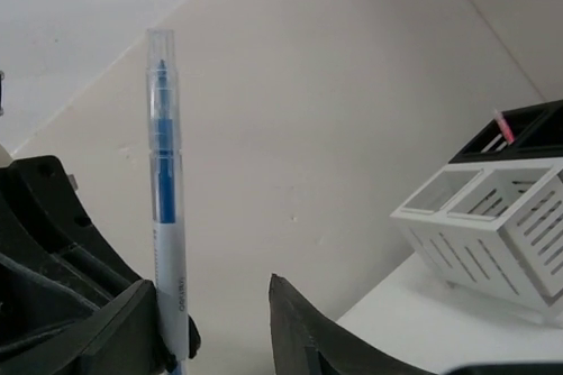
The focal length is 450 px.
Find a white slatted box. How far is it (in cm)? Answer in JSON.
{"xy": [497, 227], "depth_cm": 40.4}
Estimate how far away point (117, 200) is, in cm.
72.2
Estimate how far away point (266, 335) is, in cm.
76.6
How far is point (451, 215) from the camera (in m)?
0.477
